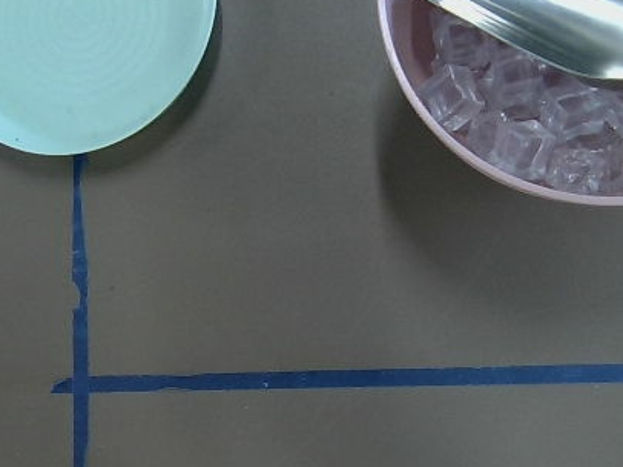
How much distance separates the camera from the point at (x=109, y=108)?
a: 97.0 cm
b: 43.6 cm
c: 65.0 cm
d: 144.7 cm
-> b
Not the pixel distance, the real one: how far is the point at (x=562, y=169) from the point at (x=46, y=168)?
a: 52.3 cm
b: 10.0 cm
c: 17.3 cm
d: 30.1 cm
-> d
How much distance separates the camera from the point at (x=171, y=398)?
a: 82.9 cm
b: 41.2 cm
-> b
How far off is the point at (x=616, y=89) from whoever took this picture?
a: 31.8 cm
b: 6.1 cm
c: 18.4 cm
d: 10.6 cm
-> a
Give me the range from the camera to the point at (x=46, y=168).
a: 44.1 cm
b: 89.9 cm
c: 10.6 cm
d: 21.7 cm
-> a
